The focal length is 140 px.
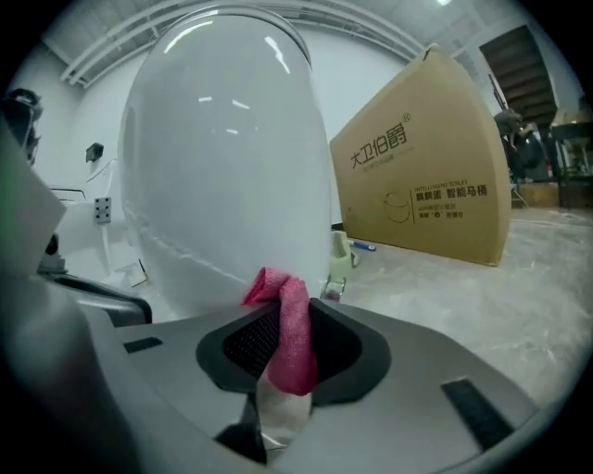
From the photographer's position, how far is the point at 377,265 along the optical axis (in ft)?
1.28

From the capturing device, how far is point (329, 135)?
833 millimetres

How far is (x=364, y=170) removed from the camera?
0.58m

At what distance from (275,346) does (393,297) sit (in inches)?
10.10

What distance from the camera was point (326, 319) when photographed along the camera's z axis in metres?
0.08

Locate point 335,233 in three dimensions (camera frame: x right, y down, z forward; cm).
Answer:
(13.1, -0.2, 46.2)

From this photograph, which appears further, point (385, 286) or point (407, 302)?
point (385, 286)

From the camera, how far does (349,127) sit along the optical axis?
58.9cm

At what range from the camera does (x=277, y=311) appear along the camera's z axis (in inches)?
3.82

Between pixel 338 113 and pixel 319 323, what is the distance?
1253mm

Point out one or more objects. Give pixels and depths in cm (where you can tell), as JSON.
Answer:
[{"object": "small pale green bottle", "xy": [341, 259], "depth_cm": 38.4}, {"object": "large cardboard box", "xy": [426, 168]}]

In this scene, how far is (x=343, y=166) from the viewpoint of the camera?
739 millimetres

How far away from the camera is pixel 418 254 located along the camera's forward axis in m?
0.39

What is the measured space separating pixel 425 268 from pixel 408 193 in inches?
10.33

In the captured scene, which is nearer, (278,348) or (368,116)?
(278,348)

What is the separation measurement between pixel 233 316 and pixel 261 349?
0.108 ft

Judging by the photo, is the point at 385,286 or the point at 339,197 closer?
the point at 385,286

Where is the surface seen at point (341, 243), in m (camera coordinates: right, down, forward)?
(0.140, 0.027, 0.428)
